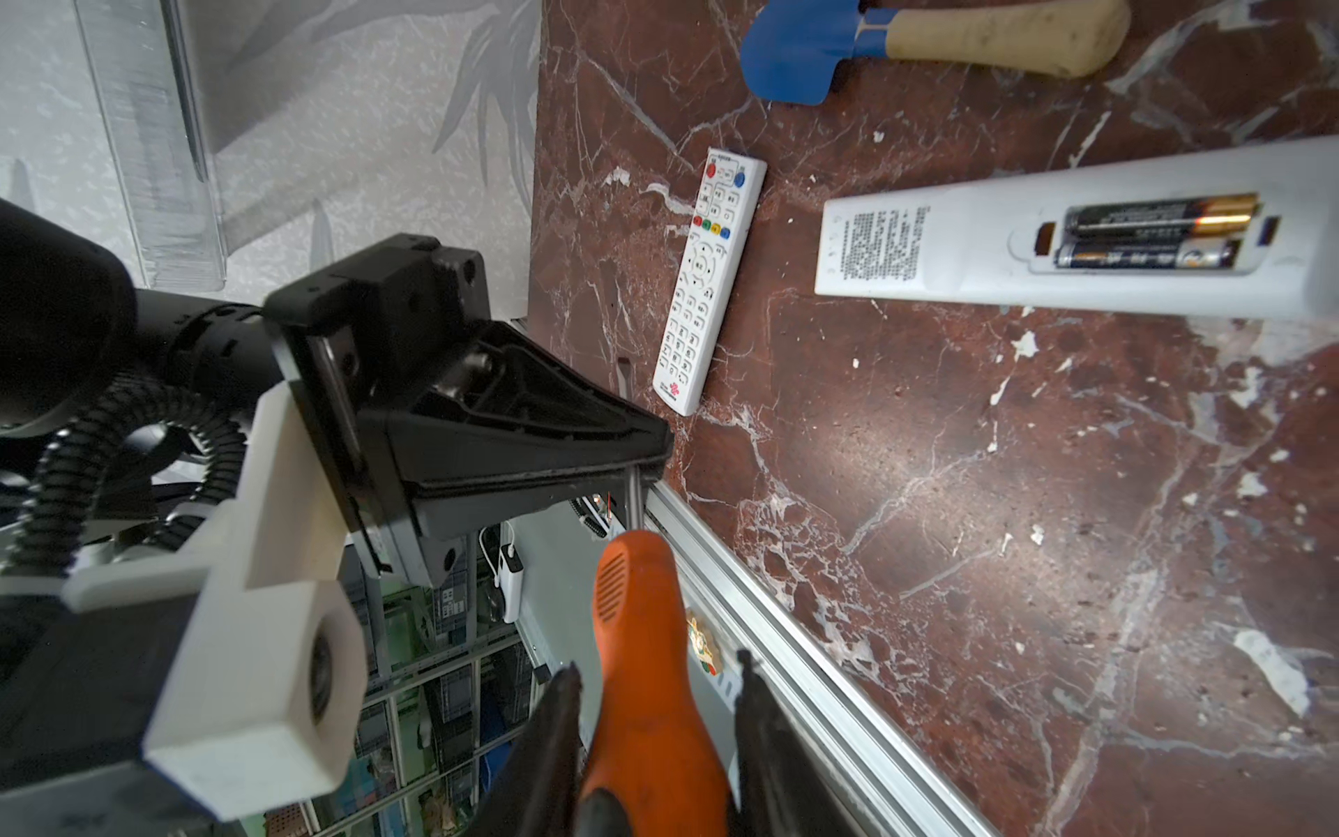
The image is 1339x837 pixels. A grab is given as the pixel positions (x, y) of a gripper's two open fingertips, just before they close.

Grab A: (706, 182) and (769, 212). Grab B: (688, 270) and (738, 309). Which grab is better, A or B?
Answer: B

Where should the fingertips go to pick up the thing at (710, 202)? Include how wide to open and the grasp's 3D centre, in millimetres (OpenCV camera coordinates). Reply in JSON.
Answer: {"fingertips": [[679, 267], [746, 326]], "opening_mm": 90, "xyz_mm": [45, -93, 369]}

